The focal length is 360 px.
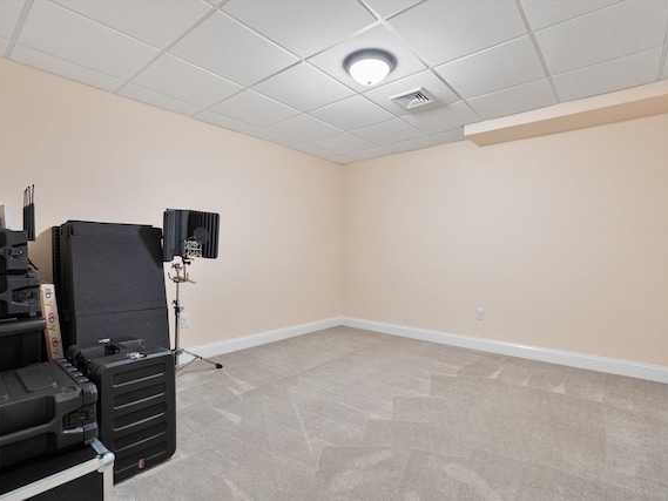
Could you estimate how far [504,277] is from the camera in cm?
398

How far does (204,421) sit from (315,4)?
2.61m

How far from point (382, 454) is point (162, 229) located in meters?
2.30

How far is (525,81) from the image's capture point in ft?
9.06

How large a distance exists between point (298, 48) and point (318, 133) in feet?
5.45

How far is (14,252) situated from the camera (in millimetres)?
1794

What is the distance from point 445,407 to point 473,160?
2851mm

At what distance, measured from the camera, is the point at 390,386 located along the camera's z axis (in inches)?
118

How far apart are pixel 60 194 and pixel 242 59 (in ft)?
5.88

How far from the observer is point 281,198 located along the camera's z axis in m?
4.60

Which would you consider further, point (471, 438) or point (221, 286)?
point (221, 286)

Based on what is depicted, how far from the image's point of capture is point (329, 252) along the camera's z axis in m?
5.33

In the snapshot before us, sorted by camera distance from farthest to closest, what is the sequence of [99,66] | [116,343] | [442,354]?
[442,354] → [99,66] → [116,343]

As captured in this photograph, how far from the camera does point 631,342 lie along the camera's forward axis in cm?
321

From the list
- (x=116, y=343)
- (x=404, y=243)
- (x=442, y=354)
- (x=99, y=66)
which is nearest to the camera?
(x=116, y=343)

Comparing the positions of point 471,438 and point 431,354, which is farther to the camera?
point 431,354

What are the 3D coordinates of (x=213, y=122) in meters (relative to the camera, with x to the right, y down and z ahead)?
(-1.25, -1.33, 3.77)

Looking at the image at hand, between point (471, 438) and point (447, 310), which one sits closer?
point (471, 438)

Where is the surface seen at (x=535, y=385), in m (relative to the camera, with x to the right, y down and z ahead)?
(1.72, 1.15, 3.02)

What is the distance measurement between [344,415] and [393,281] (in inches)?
105

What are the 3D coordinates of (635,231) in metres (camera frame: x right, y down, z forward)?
(2.75, -0.17, 3.19)

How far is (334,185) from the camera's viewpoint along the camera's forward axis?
17.7ft

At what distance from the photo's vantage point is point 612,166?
10.8 feet
